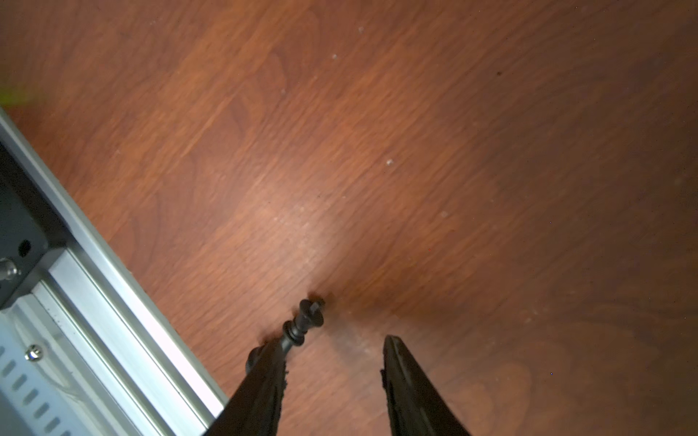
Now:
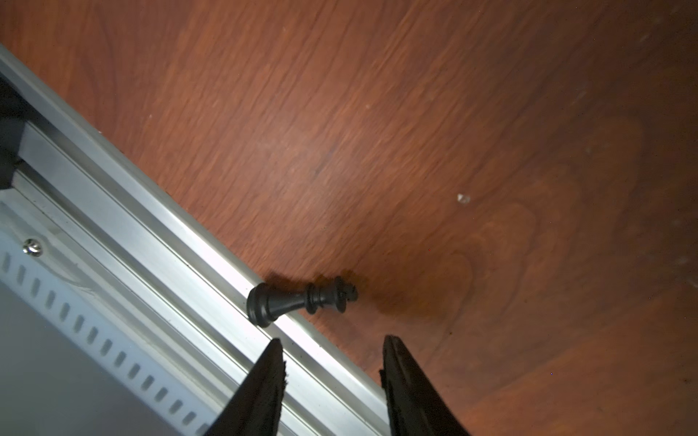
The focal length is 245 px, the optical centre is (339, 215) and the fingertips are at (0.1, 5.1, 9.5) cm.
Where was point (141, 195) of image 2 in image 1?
[143, 315]
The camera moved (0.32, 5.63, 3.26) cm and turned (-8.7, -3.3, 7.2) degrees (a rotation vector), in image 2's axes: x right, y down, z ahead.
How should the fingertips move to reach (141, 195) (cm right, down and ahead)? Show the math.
Match in image 1: (143, 315)
Lens distortion: small, but non-square pixels can throw off triangulation
Depth by eye ~ 12.0 cm
Right of the camera = (x - centre x) * depth / focal length = (141 - 339) * 12.0 / 245 = -9.7 cm
Down from the camera = (y - centre y) * depth / focal length = (195 - 215) * 12.0 / 245 = -1.0 cm
From the fingertips = (right, down, depth) - fingertips = (-9.7, -1.0, 12.0) - (0.1, 5.1, 9.5) = (-9.8, -6.1, 2.5) cm
Between the fingers? no
